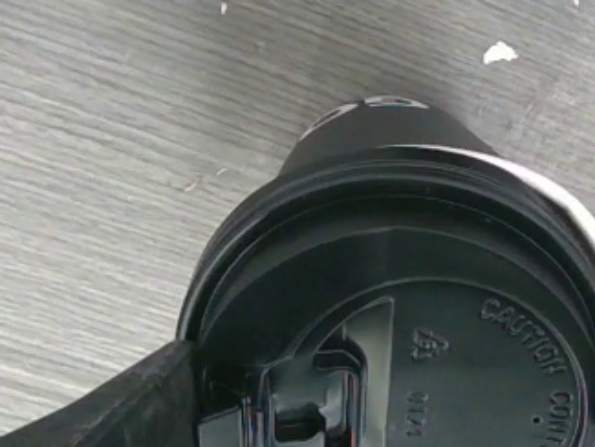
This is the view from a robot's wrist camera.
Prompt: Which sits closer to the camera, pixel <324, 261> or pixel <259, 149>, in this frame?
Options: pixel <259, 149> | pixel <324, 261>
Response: pixel <324, 261>

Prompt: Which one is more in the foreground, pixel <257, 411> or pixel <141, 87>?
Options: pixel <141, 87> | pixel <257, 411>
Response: pixel <257, 411>

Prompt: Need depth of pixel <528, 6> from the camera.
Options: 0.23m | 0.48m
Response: 0.23m

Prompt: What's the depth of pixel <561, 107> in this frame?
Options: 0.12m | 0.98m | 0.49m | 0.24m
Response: 0.24m

